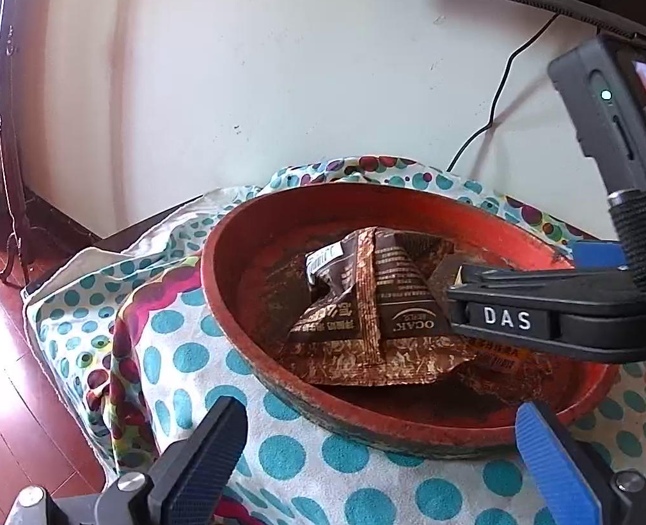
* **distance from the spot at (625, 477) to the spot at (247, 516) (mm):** 265
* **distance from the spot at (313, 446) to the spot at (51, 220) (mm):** 1800
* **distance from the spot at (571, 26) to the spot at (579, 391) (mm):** 495
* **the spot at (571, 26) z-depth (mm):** 400
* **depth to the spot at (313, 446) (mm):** 190
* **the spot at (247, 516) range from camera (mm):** 244
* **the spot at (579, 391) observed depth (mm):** 219
